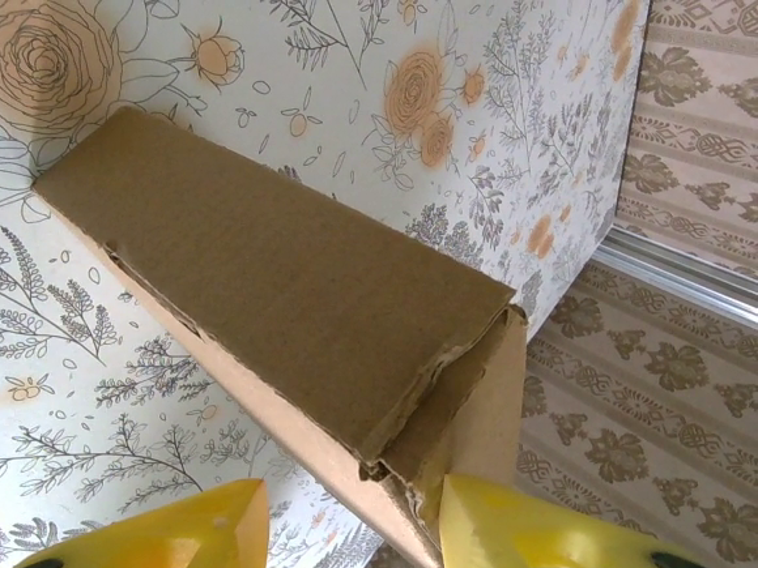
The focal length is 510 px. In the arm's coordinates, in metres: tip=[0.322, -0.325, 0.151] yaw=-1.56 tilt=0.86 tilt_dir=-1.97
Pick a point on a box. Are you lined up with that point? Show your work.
Box: pixel (276, 280)
Going straight down, the gripper lands at: (354, 500)
Offset right in the picture ≈ 0.015 m, ignoring height (the point only appears left of the landing spot because of the viewpoint)
Offset up in the picture ≈ 0.024 m
Picture right, in the arm's axes = (cos(yaw), sin(yaw)) = (cos(-1.56), sin(-1.56)) = (0.011, -1.000)
Picture up, in the arm's axes = (-sin(yaw), cos(yaw)) = (1.000, 0.011)
Move = offset right × picture right + offset up × picture up = 0.015 × (0.011, -1.000) + 0.024 × (1.000, 0.011) = (0.024, -0.015) m
New position = tip + move = (0.322, -0.325) + (0.024, -0.015) = (0.346, -0.340) m
Length of the move = √(0.024² + (-0.015)²) = 0.028 m
Lined up (within 0.02 m)? 0.028 ≥ 0.02, so no
